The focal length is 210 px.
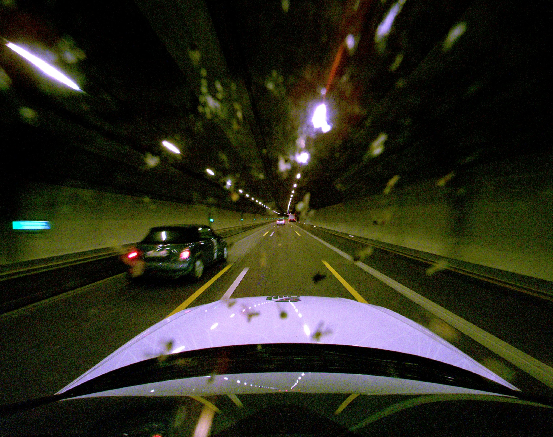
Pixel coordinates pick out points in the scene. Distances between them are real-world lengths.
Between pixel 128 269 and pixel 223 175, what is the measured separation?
1396 centimetres

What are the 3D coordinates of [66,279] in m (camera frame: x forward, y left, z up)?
(4.52, 4.69, -1.34)

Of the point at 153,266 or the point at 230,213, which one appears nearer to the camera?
the point at 153,266

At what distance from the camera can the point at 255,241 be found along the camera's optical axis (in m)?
14.0

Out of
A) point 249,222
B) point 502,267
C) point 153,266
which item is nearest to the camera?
point 153,266

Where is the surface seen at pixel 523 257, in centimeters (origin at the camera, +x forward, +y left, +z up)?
(507, -595, -97)

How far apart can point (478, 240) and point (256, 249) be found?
8.19m

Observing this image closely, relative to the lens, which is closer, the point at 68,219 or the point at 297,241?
the point at 68,219

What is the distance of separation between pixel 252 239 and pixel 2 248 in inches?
426

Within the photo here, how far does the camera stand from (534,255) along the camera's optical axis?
16.0 feet

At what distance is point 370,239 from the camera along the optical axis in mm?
13259

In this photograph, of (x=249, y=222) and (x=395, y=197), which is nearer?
(x=395, y=197)

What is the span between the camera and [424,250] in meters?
8.44

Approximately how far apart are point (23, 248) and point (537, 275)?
15.6 m

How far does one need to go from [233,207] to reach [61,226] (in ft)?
95.8

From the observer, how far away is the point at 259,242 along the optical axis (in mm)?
13133

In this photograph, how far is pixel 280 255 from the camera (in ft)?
27.3

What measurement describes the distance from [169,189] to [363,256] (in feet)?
49.8

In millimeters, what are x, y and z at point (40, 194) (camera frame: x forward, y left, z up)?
(8210, 9521, 886)

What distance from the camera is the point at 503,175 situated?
5.64 m

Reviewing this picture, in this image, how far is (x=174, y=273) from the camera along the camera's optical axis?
3.78 m

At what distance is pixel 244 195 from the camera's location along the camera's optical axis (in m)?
30.8

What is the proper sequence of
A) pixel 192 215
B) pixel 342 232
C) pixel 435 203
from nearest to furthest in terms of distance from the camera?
1. pixel 435 203
2. pixel 342 232
3. pixel 192 215
